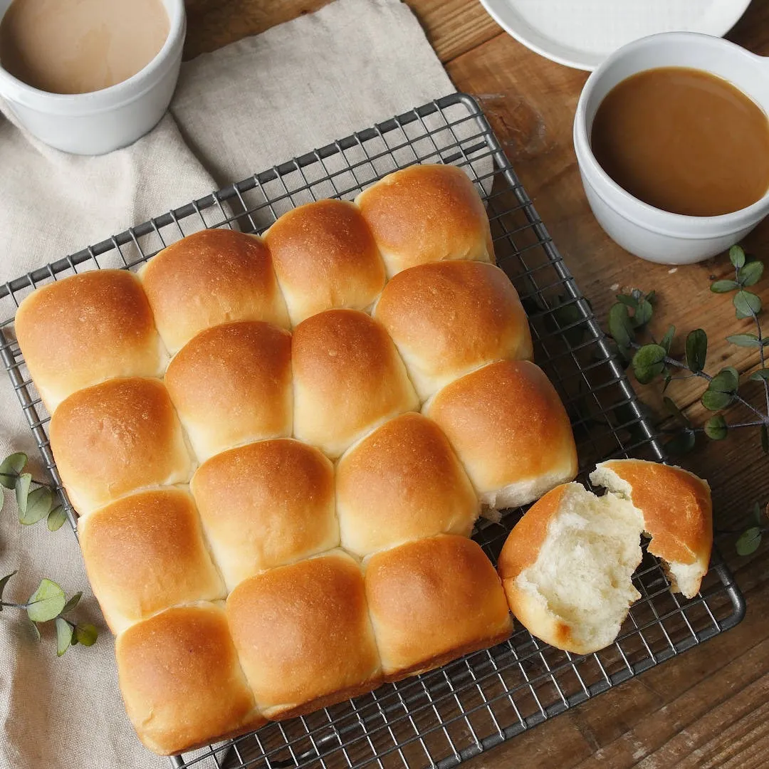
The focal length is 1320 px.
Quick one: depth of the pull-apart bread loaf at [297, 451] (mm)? Its depth is about 531 mm.
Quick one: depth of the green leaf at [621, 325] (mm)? Its depth is about 608 mm.
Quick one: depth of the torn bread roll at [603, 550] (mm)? Its depth is about 529 mm.
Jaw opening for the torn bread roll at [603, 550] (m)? My estimate is 0.054 m.
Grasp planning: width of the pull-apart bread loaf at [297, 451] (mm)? About 224 mm, judging by the image.
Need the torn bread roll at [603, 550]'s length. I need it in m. It's 0.092 m long.
